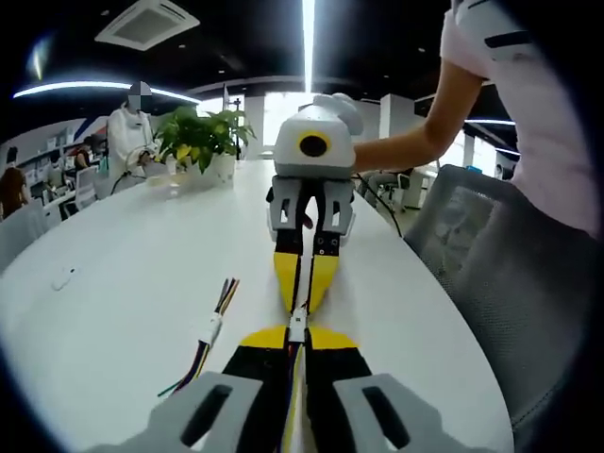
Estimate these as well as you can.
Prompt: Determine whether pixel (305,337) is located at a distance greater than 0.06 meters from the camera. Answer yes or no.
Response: Yes

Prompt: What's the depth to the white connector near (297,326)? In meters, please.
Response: About 0.122 meters

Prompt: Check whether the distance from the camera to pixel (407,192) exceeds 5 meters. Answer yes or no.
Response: No

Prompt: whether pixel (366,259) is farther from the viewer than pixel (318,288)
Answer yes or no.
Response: Yes

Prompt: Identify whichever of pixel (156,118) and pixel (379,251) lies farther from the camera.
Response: Pixel (156,118)

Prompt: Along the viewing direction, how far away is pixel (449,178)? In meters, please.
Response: About 0.269 meters

